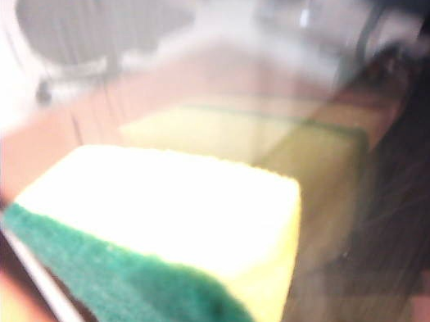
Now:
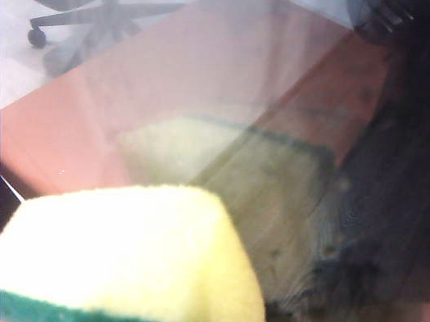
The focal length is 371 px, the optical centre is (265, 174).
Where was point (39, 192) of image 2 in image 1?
hidden
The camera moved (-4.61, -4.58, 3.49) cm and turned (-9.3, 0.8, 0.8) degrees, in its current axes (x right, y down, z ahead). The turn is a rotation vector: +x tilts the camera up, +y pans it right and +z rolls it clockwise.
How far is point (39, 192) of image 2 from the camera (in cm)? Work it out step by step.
In image 1: hidden, so can't triangulate
Depth by eye ≈ 35.3 cm
